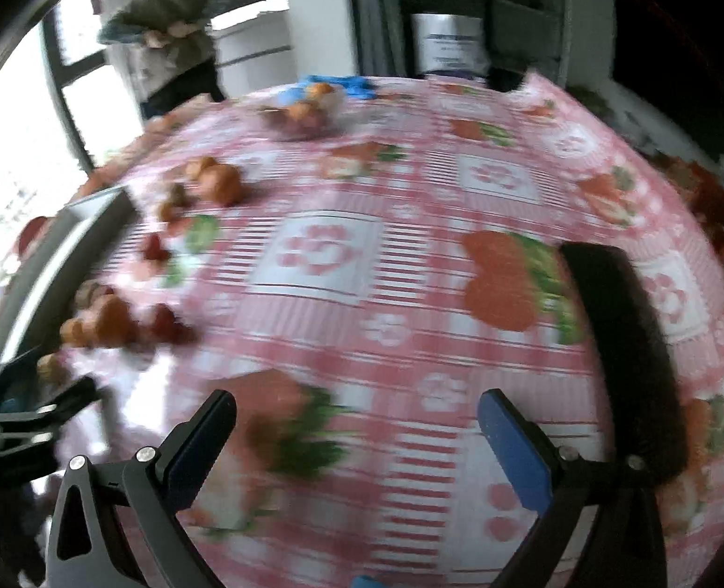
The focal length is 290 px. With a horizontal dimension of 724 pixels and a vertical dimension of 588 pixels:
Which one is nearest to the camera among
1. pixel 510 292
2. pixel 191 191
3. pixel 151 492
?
pixel 151 492

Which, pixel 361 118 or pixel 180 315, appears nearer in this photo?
pixel 180 315

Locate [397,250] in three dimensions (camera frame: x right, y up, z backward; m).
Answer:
(0.021, 0.026, -0.168)

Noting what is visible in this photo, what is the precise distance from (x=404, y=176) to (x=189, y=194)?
21.5cm

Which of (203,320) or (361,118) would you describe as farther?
(361,118)

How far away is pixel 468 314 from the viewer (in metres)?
0.138

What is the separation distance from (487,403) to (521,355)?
0.039m

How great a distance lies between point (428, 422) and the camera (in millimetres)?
108

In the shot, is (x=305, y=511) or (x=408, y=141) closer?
(x=305, y=511)

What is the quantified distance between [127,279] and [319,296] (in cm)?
17.5

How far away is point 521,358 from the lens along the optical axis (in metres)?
0.121

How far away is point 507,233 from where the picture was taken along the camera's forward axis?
173 millimetres

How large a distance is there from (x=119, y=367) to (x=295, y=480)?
137mm

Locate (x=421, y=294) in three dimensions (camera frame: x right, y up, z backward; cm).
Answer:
(3.1, 0.0, -14.7)

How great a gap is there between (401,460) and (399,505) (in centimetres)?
1.9

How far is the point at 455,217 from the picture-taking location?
0.185m

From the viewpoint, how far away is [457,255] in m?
0.162

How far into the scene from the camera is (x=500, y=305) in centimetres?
13.9

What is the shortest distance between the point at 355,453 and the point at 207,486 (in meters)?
0.069

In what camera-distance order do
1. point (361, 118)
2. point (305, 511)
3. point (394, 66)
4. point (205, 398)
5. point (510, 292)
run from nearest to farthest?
point (305, 511) → point (205, 398) → point (510, 292) → point (361, 118) → point (394, 66)

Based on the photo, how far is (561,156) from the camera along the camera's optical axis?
250 millimetres

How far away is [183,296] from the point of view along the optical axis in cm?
16.1

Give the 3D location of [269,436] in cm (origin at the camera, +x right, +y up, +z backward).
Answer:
(-3.9, -6.1, -10.7)
